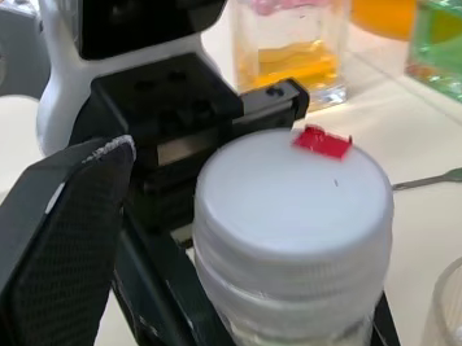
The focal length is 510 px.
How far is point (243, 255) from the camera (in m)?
0.087
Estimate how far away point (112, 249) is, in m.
0.085
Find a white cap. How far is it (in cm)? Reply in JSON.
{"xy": [291, 236], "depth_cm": 8.7}
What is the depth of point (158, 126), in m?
0.137
